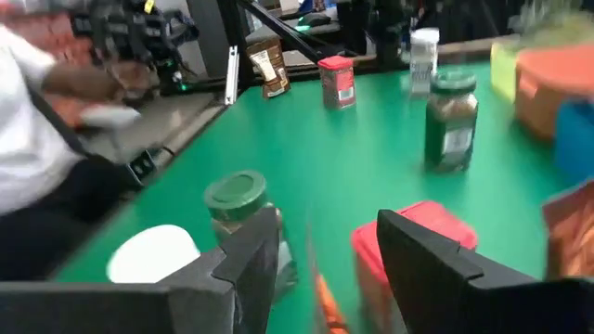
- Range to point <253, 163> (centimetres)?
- Around 45.5cm.
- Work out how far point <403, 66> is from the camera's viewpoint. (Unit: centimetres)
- Around 70.2cm.
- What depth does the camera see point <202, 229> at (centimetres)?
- Around 34.6cm.
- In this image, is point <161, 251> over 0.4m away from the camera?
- No.
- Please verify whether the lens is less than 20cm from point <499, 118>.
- No.
